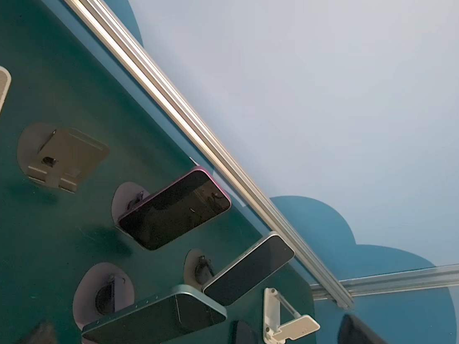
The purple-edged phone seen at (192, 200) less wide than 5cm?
No
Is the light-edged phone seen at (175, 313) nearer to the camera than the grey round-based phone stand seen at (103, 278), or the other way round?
The light-edged phone
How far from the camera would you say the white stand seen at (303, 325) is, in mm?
~551mm
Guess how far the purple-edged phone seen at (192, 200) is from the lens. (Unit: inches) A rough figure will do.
~13in
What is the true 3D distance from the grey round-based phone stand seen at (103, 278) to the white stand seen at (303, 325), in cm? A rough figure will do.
~41cm
